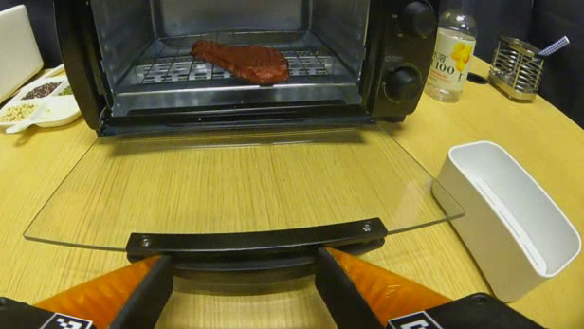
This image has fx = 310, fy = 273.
In the real scene, point [235, 236] and point [110, 37] are separated by 22.3 centimeters, point to point.
Along the optical axis, point [426, 108] is offset behind point [350, 199] by 12.1 centimeters.
Point [452, 186] lies at roughly 20.5 centimeters from the camera.
The distance from the camera to point [383, 230] is 16.2 centimeters.
Out of point [110, 37] and point [235, 236], the one further from the camera is point [110, 37].
Point [414, 44] is at a depth of 22.7 centimeters.
The direct distance between point [414, 44] and point [383, 230] works out to 17.8 centimeters.
